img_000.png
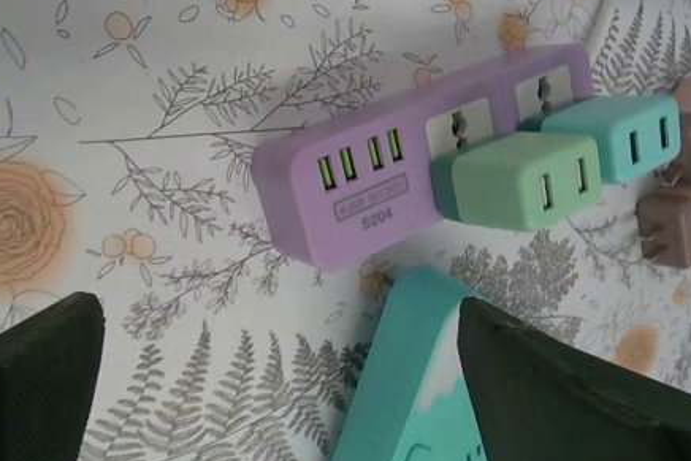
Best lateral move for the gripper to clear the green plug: left.
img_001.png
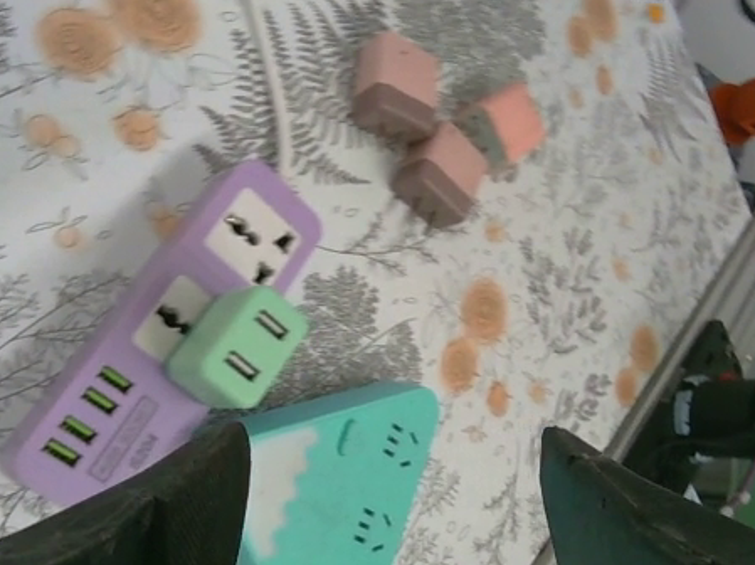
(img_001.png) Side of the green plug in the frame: left.
